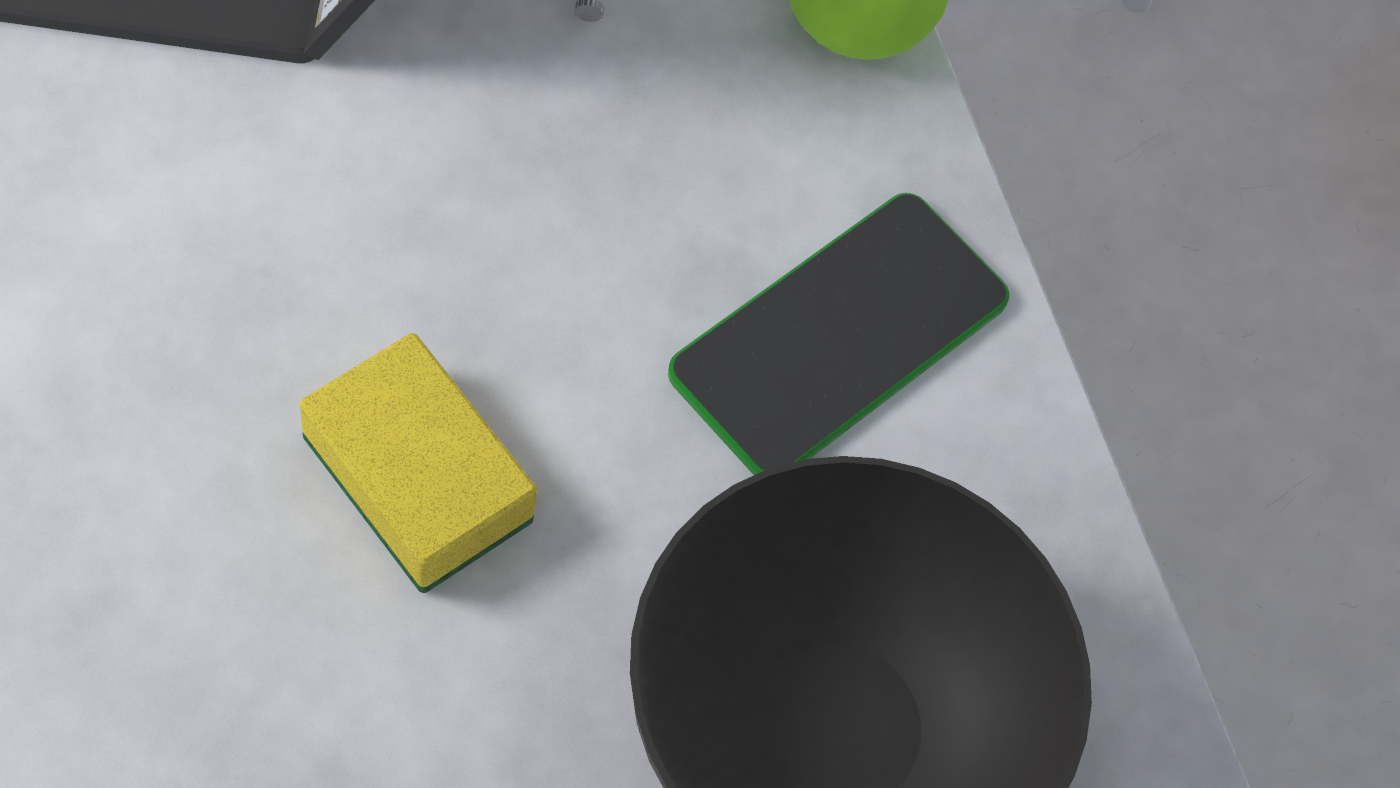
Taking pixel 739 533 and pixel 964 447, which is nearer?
pixel 739 533

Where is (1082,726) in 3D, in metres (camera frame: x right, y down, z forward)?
(0.154, 0.134, 0.976)

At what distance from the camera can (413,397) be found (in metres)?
1.052

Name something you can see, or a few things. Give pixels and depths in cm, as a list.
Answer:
- phone (838, 334): 112.0 cm

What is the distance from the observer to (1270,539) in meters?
2.026

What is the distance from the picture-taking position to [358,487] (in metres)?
1.038

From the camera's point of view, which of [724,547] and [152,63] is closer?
[724,547]

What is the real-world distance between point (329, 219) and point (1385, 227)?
1.314 metres

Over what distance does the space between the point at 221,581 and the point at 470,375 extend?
0.147 metres

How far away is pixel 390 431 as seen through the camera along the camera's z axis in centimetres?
104.3

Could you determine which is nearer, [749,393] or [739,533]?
[739,533]

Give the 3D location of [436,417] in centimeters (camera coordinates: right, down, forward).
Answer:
(-11.4, 1.0, 104.9)

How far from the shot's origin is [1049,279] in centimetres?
211.3

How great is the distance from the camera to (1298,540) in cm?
202.8

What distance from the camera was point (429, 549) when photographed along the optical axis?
1022mm

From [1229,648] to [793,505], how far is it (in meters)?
1.035

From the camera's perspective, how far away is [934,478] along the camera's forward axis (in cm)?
101.7

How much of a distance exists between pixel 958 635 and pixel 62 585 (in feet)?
1.265
